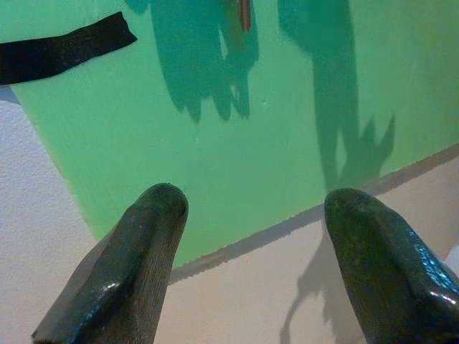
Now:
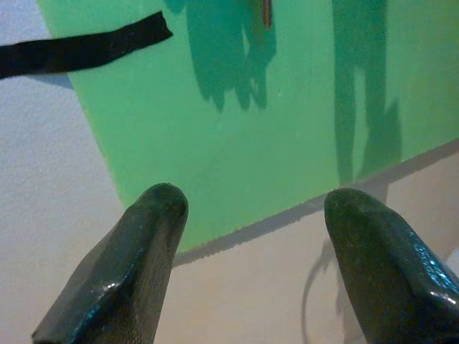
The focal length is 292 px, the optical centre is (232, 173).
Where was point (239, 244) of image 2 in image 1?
[226, 261]
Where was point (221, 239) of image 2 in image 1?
[205, 258]
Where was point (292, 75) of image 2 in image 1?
[278, 81]
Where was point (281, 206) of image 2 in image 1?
[270, 220]
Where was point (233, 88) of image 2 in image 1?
[211, 96]
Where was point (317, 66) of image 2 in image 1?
[305, 70]
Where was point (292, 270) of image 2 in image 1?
[285, 284]
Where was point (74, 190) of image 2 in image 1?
[32, 215]
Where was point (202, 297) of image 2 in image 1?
[188, 318]
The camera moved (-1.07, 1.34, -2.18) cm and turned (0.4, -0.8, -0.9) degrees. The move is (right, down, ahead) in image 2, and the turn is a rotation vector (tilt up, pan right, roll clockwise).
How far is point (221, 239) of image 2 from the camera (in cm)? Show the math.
Same point in image 1: (205, 258)
Lens distortion: small
Without the rotation = (205, 258) rotated by (-0.4, 0.8, 0.9) degrees = (208, 260)
Shift in y = 260 - 239 = 21 px
Pixels from centre = 260 - 173 = 87 px
Depth = (focal length * move down - pixels from centre * move ahead) / shift = (292 * 1.34 - 87 * (-2.18)) / 21 = (391.28 - (-189.66)) / 21 = 580.94 / 21 = 27.7 cm
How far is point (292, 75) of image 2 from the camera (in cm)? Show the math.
Same point in image 1: (278, 81)
Lens distortion: small
Without the rotation = (278, 81) rotated by (-0.4, 0.8, 0.9) degrees = (284, 84)
Shift in y = 84 - 75 = 9 px, too small to triangulate
Estimated depth ≈ 21.7 cm
